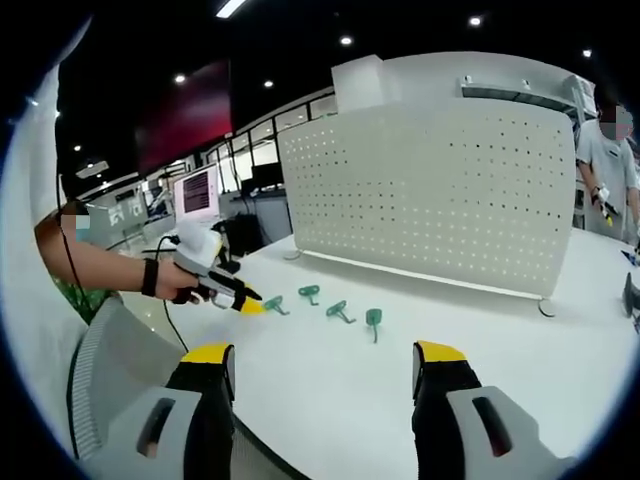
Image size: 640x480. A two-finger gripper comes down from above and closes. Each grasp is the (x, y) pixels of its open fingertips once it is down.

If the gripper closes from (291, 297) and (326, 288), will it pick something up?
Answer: Yes

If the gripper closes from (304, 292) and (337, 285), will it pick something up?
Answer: No

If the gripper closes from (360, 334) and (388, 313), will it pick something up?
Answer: Yes

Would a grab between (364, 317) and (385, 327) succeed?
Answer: Yes

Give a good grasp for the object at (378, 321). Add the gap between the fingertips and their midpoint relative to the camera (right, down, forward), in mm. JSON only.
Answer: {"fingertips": [[359, 322], [388, 322]], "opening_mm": 46, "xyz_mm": [82, 122, 321]}

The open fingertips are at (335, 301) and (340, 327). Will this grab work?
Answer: Yes

